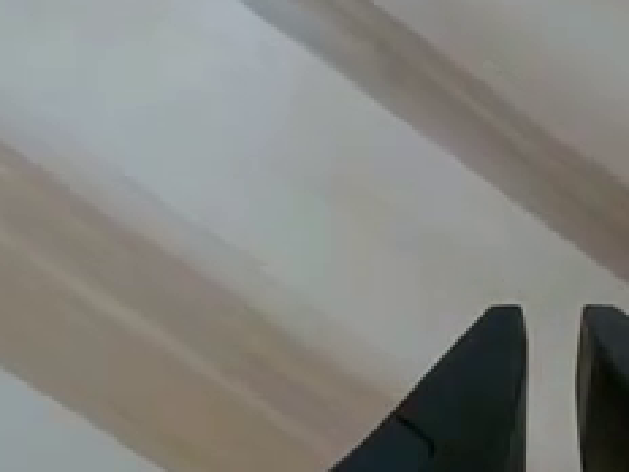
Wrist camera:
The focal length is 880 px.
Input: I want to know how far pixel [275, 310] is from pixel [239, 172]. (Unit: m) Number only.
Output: 0.031
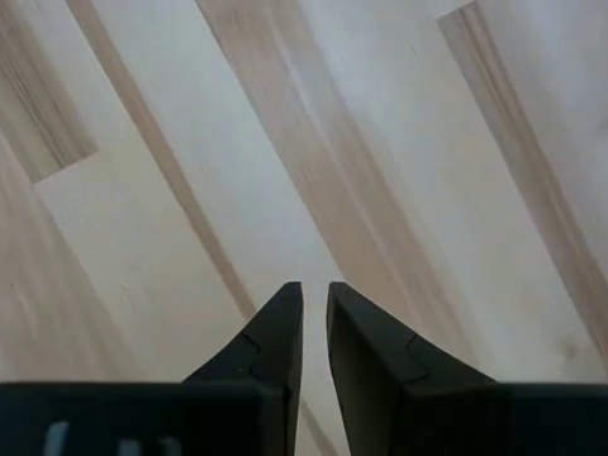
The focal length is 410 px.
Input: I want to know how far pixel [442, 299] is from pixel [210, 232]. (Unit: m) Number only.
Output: 0.104
